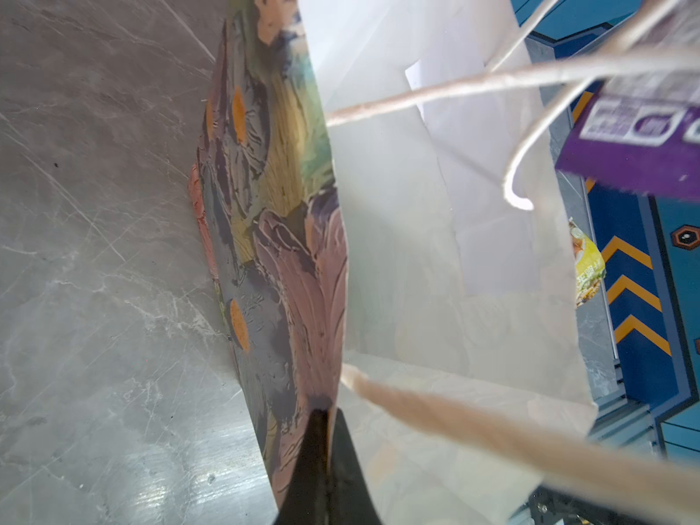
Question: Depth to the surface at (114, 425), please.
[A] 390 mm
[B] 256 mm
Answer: B

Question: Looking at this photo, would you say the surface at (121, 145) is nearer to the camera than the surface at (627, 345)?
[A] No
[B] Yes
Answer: B

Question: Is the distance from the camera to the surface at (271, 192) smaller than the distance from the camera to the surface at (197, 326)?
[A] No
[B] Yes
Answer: B

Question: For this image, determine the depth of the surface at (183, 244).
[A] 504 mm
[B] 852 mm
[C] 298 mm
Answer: C

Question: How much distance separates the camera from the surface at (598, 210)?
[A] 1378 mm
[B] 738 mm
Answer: B

